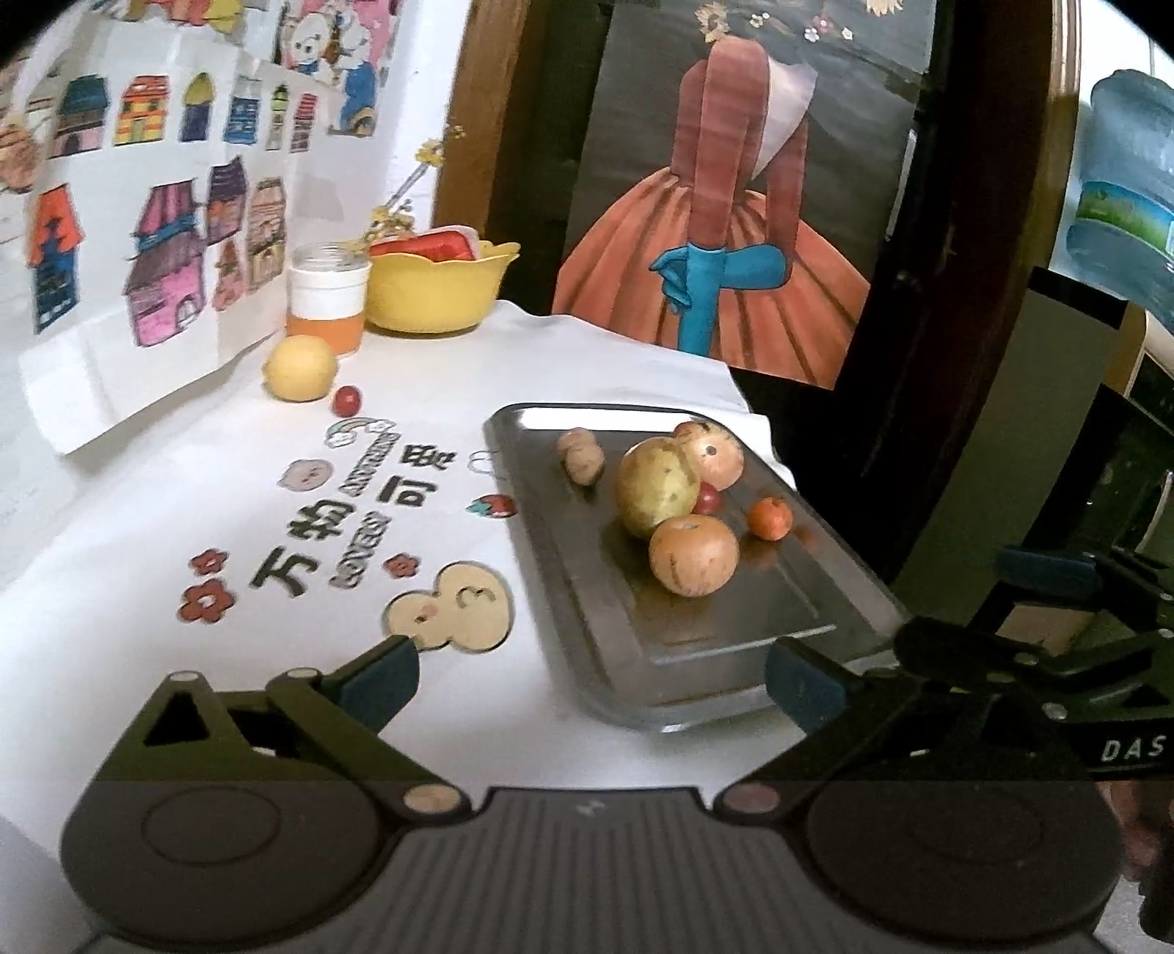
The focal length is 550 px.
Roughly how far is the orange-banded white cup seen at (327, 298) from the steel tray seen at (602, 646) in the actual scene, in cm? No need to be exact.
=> 42 centimetres
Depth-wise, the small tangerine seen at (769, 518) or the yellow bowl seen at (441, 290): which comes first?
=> the small tangerine
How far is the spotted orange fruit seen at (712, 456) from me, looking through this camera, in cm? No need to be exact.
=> 37 centimetres
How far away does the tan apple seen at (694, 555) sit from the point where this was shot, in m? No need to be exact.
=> 0.27 metres
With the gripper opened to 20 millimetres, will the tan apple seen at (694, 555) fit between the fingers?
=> no
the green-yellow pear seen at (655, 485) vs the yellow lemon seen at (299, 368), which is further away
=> the yellow lemon
